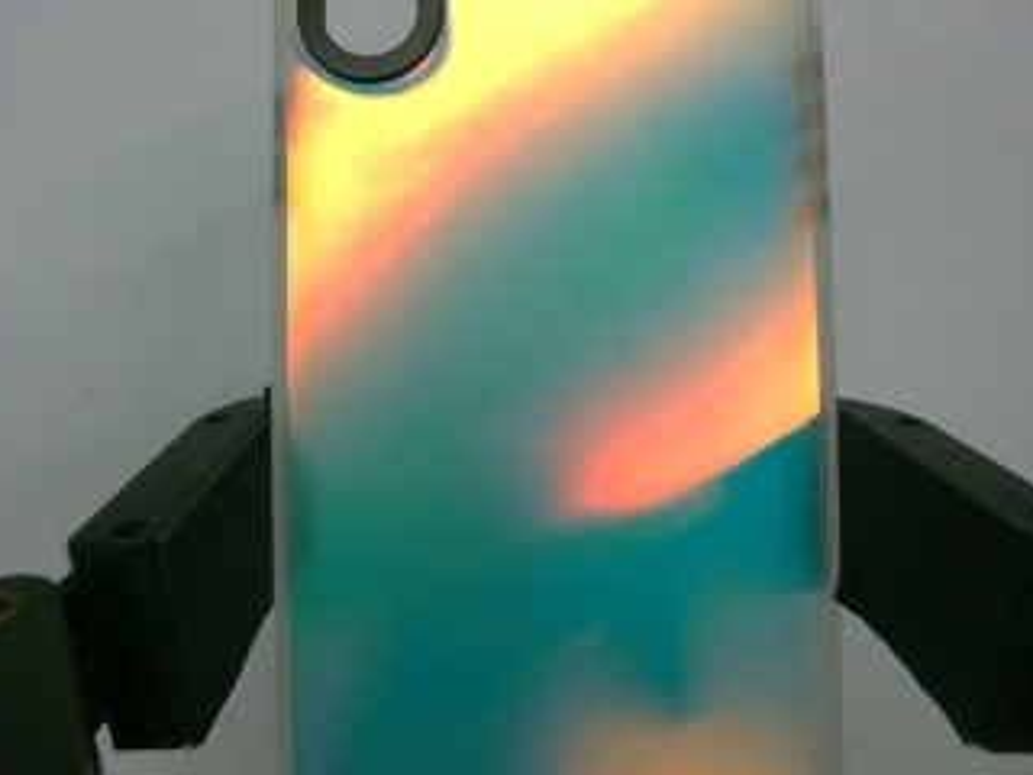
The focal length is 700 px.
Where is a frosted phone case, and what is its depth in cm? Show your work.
Location: (553, 582)
Edges: (288, 387), (821, 387)
Size in the image = 821 - 288 = 533 px
Physical size ~ 6.2 cm
Depth = focal length * physical size / size in the image = 700 * 6.2 / 533 = 8.1 cm
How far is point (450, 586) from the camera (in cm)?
7.8
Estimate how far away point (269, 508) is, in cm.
8.4
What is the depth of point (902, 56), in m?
0.222
